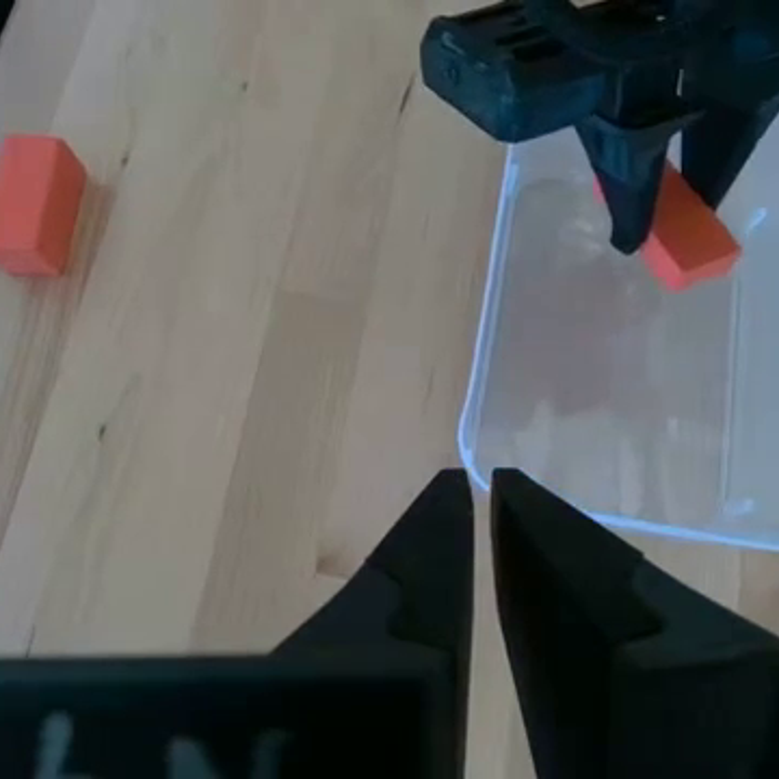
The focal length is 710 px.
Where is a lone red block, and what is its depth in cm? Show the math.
Position in the image: (31, 204)
Opposite edges: (15, 276), (51, 135)
Size in the image = √((51 − 15)² + (276 − 135)²) = 146 px
True size ≈ 7.1 cm
Depth = focal length × true size / size in the image = 710 × 7.1 / 146 = 34.5 cm
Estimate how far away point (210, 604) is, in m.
0.312
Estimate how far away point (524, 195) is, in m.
0.369
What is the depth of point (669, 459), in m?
0.332
